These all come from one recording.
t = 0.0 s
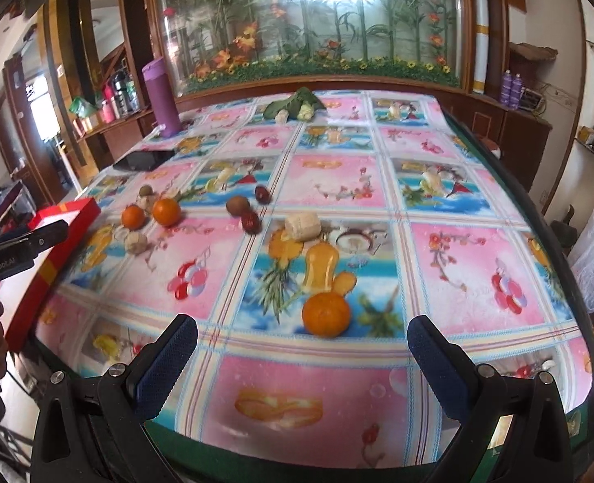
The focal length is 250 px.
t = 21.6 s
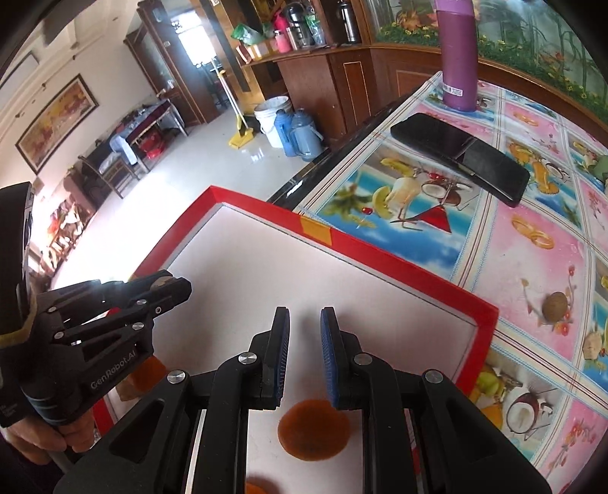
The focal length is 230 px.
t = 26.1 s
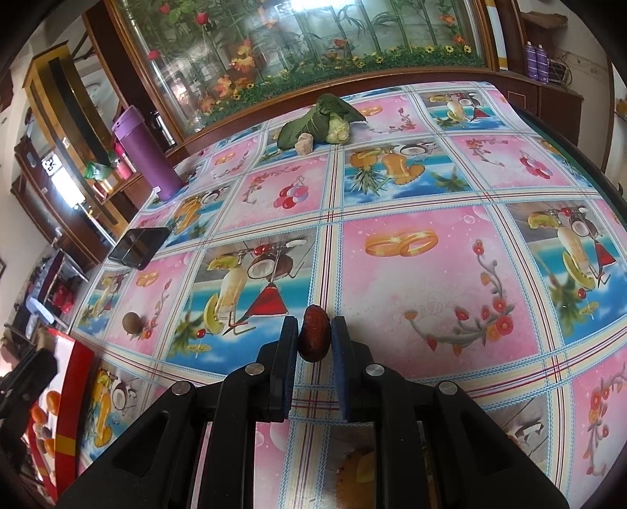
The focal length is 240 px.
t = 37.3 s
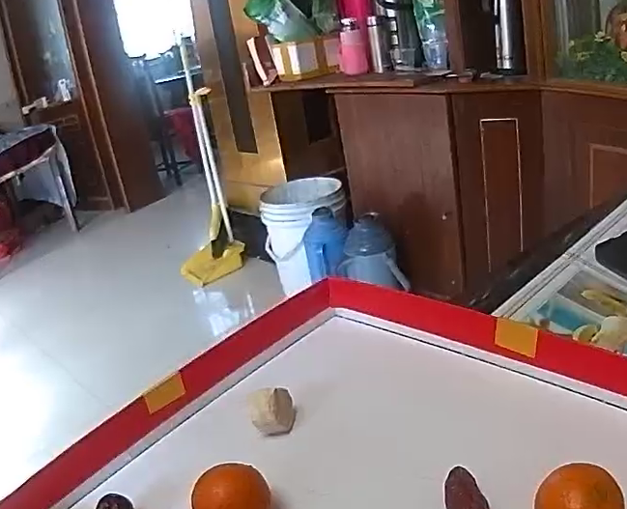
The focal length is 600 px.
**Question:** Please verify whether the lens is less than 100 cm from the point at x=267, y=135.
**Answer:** no

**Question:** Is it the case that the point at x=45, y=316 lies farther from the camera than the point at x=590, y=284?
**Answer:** yes

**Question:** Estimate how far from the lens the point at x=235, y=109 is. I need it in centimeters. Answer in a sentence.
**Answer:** Its depth is about 228 cm.

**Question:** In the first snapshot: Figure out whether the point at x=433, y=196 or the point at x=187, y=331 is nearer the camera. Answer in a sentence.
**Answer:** It looks like the point at x=187, y=331 is nearer.

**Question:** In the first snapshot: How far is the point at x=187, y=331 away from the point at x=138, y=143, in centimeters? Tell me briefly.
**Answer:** roughly 65 cm

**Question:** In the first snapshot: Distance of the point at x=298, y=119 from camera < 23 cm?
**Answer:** no

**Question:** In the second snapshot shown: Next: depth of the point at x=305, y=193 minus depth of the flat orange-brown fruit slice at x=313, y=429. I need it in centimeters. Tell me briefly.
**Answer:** Around 14 cm deeper.

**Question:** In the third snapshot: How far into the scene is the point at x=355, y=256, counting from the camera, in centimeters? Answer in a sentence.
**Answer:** The depth is 17 cm.

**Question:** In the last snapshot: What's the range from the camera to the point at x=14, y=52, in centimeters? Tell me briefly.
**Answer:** Close to 428 cm.

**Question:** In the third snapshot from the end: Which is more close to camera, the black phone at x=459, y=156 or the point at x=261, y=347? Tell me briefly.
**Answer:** the point at x=261, y=347

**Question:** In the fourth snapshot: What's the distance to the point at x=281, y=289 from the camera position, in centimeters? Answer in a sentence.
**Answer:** The point at x=281, y=289 sits about 219 cm away.

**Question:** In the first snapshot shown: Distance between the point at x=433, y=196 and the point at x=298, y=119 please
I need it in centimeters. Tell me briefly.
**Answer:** Roughly 34 cm.

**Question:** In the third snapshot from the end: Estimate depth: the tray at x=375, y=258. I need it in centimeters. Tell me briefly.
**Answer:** 13 cm, roughly.

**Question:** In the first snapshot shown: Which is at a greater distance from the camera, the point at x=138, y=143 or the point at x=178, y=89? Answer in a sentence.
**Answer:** The point at x=178, y=89 is the more distant one.

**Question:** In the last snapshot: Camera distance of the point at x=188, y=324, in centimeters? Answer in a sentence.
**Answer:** The depth is 209 cm.

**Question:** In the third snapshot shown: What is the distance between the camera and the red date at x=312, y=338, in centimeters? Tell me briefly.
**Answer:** Looks like 11 cm.

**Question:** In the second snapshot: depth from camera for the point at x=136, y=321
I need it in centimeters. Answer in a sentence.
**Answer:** The depth is 10 cm.

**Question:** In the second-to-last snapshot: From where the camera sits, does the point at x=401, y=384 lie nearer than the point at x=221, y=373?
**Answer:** yes

